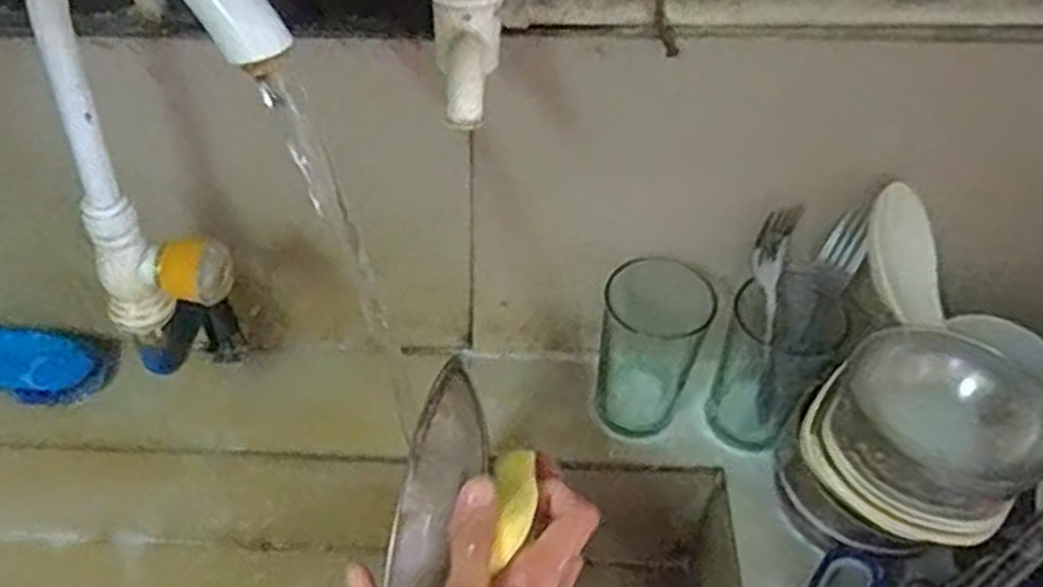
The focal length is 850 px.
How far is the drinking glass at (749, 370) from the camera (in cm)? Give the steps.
Edge pixels: (804, 262), (754, 452)
Physical size ≈ 14.0 cm
Size in pixels = √((804 − 754)² + (452 − 262)²) = 196 px
Distance = focal length × physical size / size in pixels = 850 × 14.0 / 196 = 60.7 cm
